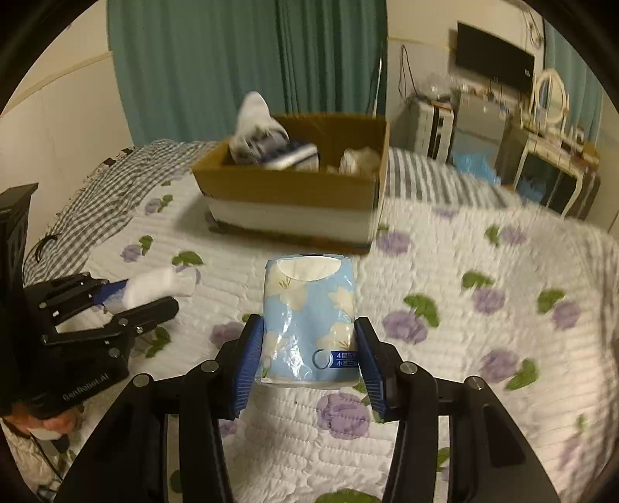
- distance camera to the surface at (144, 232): 0.344 m.
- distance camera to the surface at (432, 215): 0.316 m.
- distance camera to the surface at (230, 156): 0.310 m.
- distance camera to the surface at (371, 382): 0.078 m.
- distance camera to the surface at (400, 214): 0.325 m.
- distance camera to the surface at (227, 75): 1.110 m.
